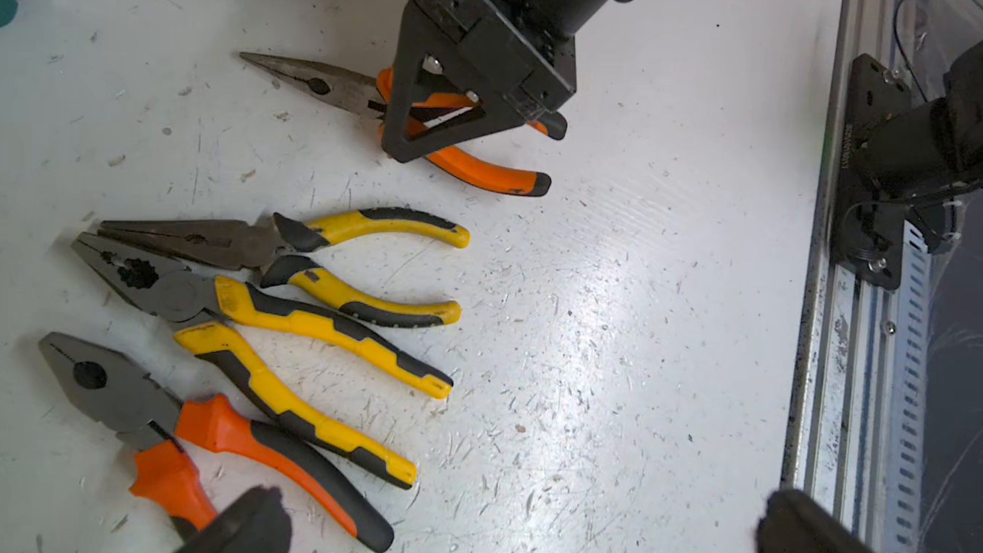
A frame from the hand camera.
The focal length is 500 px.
teleop check: sideways distance from claw to the pliers at column 270, row 245 (centimeters)? Count right as positive.
Answer: -12.0
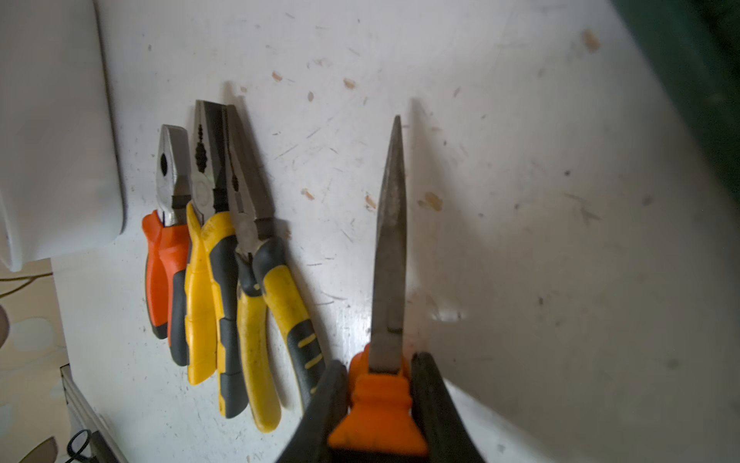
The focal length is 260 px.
teleop check: sideways distance from claw to the pliers at column 163, row 225 (centimeters)? Count right as positive.
Answer: -13.9
